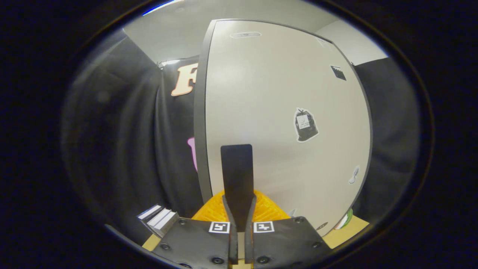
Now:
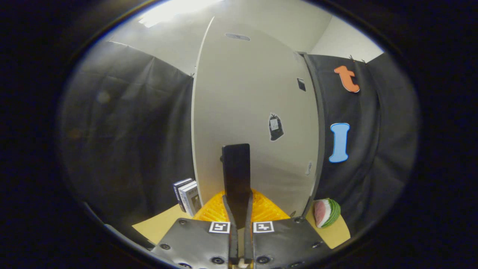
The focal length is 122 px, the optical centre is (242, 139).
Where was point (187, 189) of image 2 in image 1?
[161, 228]
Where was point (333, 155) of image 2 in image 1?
hidden
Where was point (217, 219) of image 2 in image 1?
on the gripper
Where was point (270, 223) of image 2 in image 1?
on the gripper
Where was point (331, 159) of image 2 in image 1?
hidden
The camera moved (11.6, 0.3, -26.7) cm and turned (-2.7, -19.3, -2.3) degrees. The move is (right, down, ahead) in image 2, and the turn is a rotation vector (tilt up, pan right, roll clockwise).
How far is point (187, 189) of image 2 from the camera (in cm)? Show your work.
Match in image 1: (161, 228)
Lens distortion: too large to triangulate
Depth: about 59.4 cm
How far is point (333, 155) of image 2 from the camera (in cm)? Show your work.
Match in image 1: hidden, so can't triangulate
Depth: about 68.4 cm
